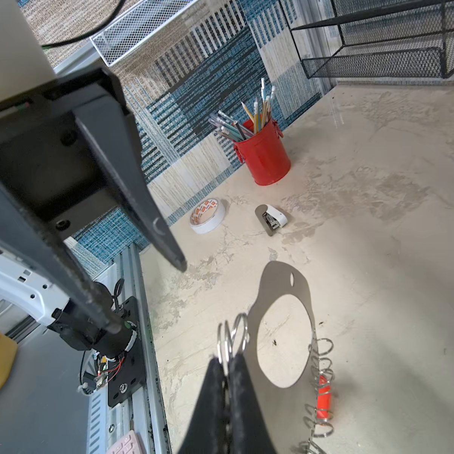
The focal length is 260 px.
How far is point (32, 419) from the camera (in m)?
0.49
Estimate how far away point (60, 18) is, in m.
0.50
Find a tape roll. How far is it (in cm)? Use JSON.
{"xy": [208, 215], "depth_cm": 59.6}
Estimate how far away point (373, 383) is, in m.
0.26
